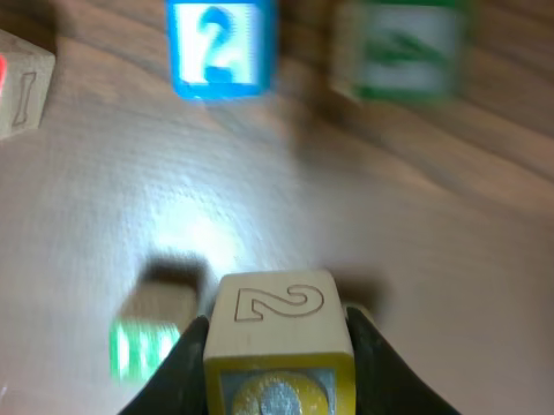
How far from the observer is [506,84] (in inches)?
5.61

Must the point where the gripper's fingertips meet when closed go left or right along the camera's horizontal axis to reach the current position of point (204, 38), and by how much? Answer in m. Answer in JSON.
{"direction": "left", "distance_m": 0.018}

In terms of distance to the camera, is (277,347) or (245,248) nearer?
(277,347)

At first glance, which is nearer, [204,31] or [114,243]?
[204,31]

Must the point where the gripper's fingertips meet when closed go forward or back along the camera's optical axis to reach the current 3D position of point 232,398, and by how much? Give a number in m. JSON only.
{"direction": "back", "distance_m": 0.023}

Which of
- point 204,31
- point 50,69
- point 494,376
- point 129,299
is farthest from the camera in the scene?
point 494,376

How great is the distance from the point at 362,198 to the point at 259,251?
52mm

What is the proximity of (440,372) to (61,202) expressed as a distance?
20.3 centimetres

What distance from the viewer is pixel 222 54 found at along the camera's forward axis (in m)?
0.111

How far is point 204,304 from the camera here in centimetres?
18.2

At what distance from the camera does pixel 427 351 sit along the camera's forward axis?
0.190 metres

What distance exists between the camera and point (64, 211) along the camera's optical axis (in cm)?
16.4

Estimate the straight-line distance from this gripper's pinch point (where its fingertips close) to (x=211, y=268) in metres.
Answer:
0.084

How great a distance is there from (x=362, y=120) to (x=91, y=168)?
11.4 cm

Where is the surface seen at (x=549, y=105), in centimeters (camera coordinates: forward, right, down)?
(14.5, 10.5, -3.9)

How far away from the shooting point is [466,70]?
0.462 feet

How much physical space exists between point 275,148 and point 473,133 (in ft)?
0.258

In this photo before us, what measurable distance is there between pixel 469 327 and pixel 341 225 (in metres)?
0.086

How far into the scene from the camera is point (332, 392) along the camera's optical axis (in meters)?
0.072

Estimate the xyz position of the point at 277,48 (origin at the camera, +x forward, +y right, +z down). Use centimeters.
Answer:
(13.8, 0.0, -5.9)

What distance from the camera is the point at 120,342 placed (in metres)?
0.153

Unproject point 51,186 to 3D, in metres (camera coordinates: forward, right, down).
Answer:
(0.160, -0.098, -0.009)

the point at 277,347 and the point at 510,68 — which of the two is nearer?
the point at 277,347

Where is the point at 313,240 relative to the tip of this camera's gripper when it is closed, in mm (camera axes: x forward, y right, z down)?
(73, 19, -20)

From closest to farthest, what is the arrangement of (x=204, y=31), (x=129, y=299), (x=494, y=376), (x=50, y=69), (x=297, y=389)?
(x=297, y=389) < (x=204, y=31) < (x=50, y=69) < (x=129, y=299) < (x=494, y=376)

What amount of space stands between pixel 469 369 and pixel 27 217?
228 millimetres

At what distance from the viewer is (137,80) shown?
143mm
